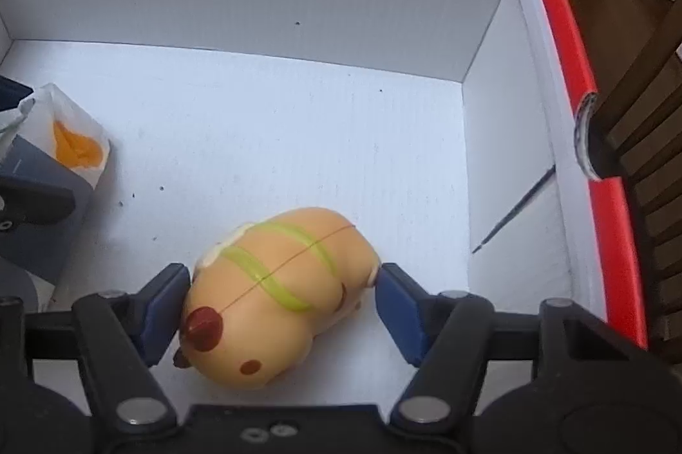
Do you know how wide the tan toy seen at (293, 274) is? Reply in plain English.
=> About 0.040m, judging by the image.
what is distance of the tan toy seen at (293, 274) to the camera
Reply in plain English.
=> It's about 0.129m away.
